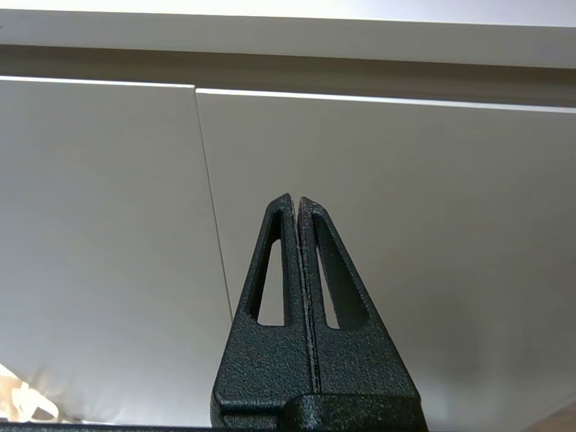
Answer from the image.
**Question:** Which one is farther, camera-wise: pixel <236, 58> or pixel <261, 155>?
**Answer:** Pixel <261, 155>.

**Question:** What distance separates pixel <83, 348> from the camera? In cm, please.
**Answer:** 63.4cm.

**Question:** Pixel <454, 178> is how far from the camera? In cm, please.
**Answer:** 30.9cm.

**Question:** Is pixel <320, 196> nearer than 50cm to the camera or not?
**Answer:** Yes.

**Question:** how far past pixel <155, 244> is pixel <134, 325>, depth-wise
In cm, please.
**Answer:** 14.4cm.

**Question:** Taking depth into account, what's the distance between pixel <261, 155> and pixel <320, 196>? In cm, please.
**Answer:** 6.3cm.

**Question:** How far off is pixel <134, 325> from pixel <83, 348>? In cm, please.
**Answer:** 16.2cm.

